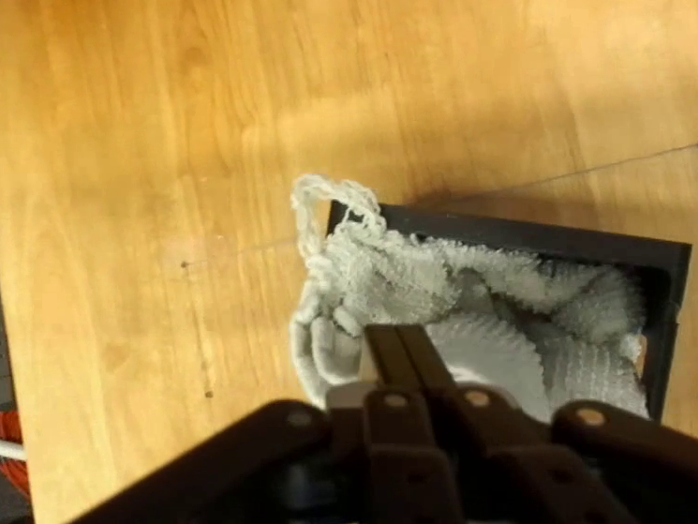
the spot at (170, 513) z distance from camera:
93 mm
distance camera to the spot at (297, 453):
116 mm
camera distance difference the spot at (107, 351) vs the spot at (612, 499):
359 mm
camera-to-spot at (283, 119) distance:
432 mm
